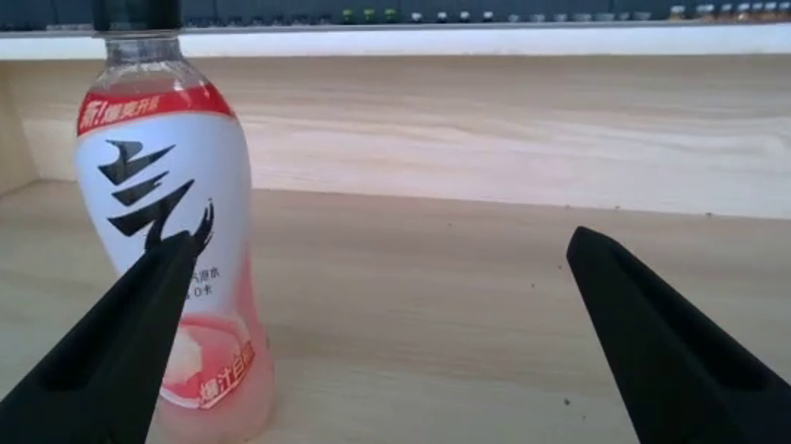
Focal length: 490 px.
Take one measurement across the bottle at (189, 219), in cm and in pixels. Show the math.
Real span ≈ 5.7 cm
Opposite edges: (99, 233), (250, 211)
Span in pixels = √((250 - 99)² + (233 - 211)²) = 153 px
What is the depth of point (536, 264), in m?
0.411
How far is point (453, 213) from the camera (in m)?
0.501
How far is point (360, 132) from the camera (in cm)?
50.9
